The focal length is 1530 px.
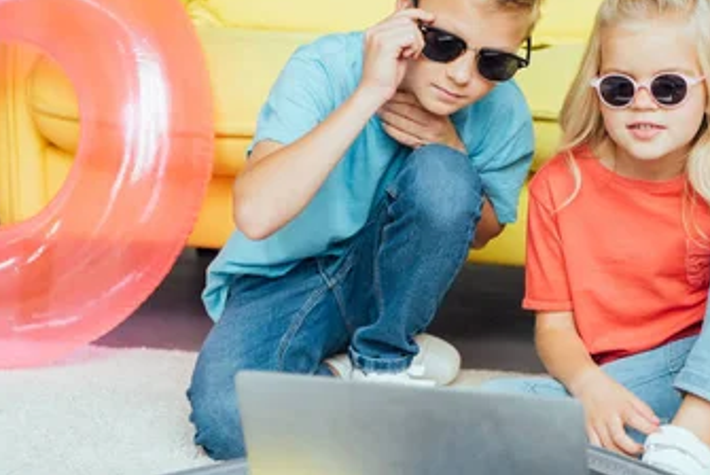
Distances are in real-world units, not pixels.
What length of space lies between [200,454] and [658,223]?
620mm

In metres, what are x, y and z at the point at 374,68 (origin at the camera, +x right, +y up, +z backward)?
(0.02, 0.19, -1.73)

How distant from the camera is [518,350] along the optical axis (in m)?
2.48

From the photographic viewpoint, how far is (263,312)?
6.43 feet

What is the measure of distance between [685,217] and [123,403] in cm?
80

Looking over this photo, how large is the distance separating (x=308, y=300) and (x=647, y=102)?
20.4 inches

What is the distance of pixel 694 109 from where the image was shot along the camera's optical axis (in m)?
1.76

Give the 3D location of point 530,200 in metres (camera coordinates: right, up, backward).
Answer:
(0.22, 0.05, -1.90)

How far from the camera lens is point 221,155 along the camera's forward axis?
2344 millimetres

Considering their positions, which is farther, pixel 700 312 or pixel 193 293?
pixel 193 293

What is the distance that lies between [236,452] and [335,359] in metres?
0.26

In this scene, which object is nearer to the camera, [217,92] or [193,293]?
[217,92]

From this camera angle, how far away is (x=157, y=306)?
2.85 meters

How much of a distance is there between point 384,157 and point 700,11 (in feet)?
1.49

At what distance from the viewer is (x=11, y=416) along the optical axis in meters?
2.03

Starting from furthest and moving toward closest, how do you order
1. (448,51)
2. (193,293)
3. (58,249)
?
(193,293)
(58,249)
(448,51)

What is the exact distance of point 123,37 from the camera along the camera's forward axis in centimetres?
223

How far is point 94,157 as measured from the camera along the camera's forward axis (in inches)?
88.4

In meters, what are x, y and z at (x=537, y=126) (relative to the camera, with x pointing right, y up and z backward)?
(0.27, 0.16, -2.25)

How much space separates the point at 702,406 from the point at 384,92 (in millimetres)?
499

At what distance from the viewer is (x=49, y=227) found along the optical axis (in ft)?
7.25

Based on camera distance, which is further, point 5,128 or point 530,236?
point 5,128

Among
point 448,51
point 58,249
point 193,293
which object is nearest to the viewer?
point 448,51
